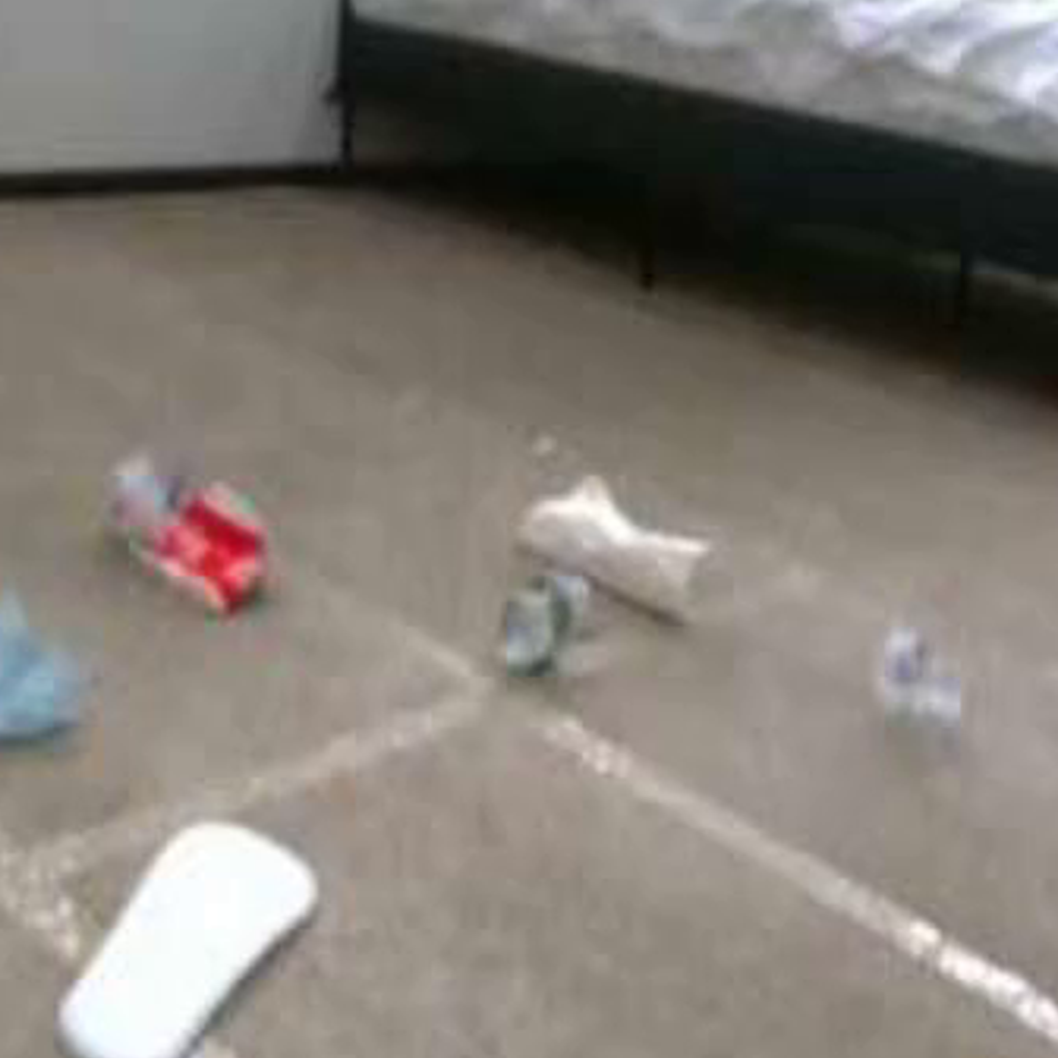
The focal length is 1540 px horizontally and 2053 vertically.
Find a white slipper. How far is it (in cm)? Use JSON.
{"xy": [225, 898], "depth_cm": 111.4}
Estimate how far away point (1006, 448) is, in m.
2.51
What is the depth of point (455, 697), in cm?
147.8
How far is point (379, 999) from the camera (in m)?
1.06
